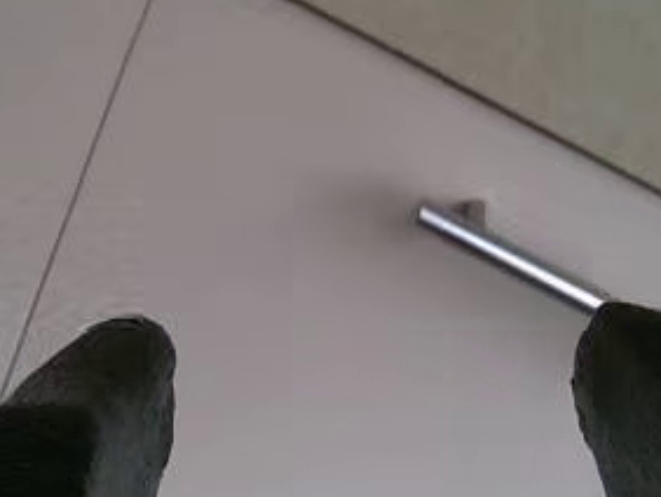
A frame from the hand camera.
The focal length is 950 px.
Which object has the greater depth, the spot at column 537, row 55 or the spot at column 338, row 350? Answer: The spot at column 338, row 350
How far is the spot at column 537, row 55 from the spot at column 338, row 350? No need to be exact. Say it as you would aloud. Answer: Fifteen centimetres
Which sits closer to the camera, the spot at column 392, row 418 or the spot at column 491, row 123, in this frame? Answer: The spot at column 491, row 123
